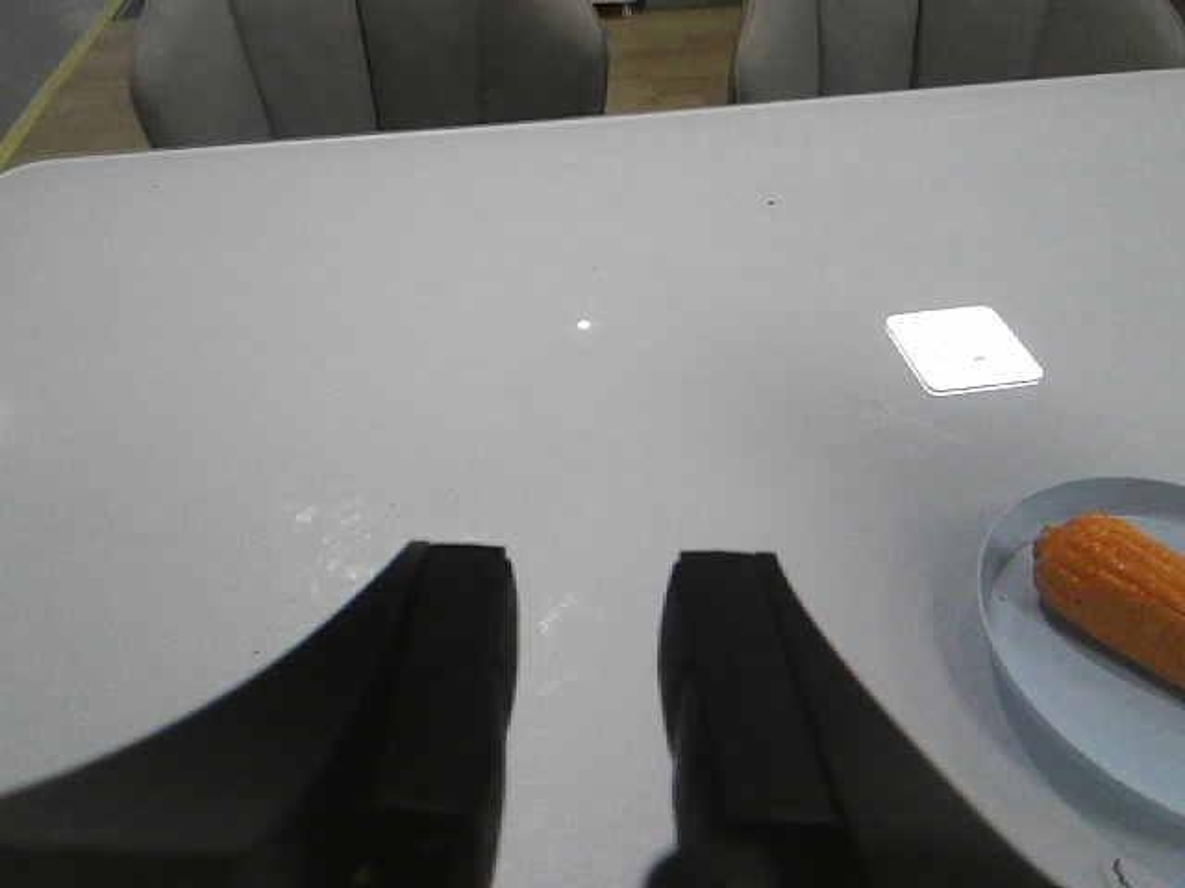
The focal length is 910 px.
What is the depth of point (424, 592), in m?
0.103
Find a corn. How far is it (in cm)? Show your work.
Location: (1104, 574)
Edges: (1096, 637), (1154, 540)
Apparent size = sqrt((1154 - 1096)^2 + (637 - 540)^2) = 113 px
True size ≈ 4.9 cm
Depth = focal length * true size / apparent size = 910 * 4.9 / 113 = 39.5 cm
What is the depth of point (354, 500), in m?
0.485
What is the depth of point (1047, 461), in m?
0.496
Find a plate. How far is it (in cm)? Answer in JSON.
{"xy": [1108, 711], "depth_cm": 38.2}
